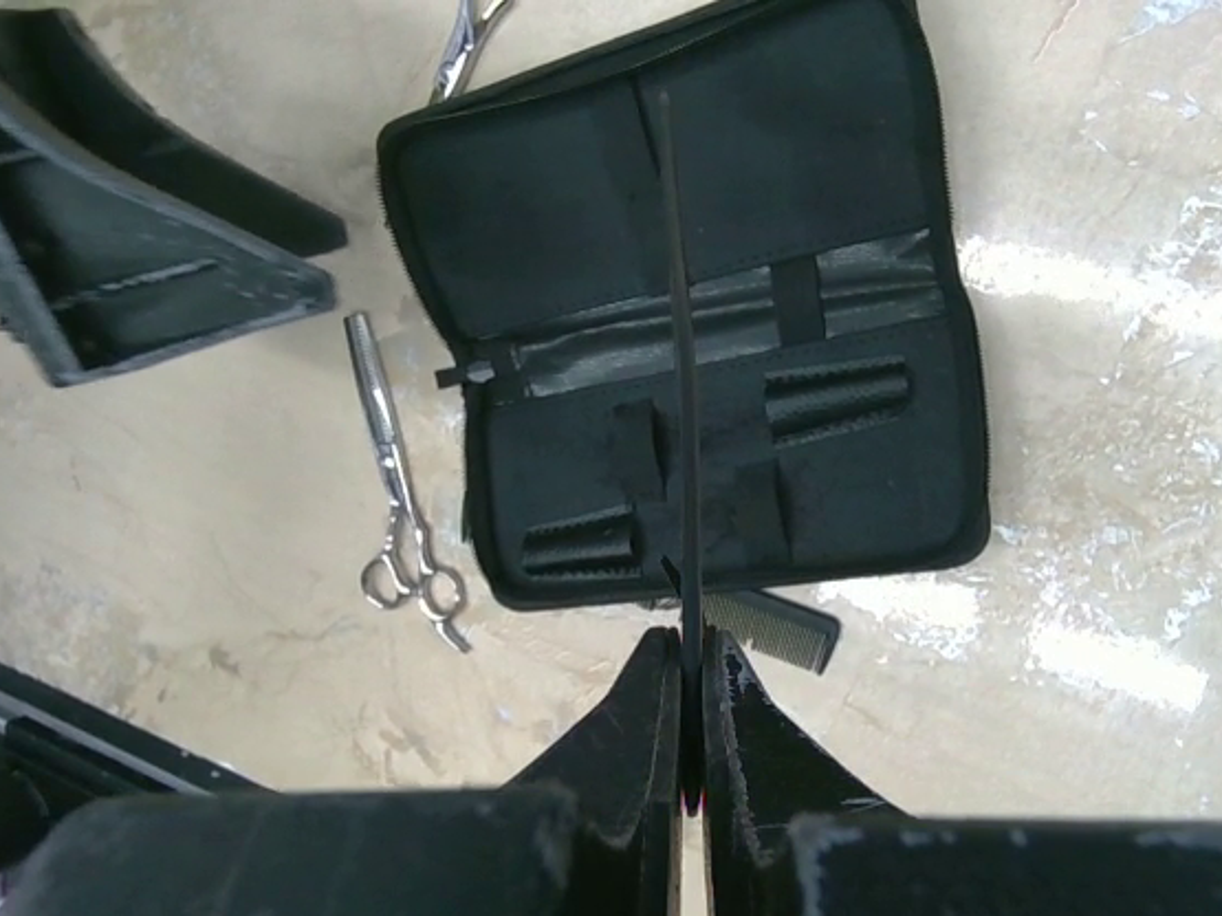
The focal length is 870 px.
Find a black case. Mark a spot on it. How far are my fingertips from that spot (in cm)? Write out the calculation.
Where the fingertips would meet: at (694, 646), depth ≈ 14.9 cm
Black case: at (844, 423), depth ≈ 33.1 cm
Ahead = object depth - fingertip depth = 33.1 - 14.9 = 18.2 cm
Right of the fingertips ≈ 5.6 cm
Down from the fingertips ≈ -6.3 cm
Total distance = √(ahead² + right² + down²) = √(18.2² + 5.6² + (-6.3)²) = 20.1 cm
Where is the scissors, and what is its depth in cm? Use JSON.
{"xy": [388, 582], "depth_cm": 43.6}
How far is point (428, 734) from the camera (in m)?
0.451
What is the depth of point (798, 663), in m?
0.371
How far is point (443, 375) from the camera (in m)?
0.397
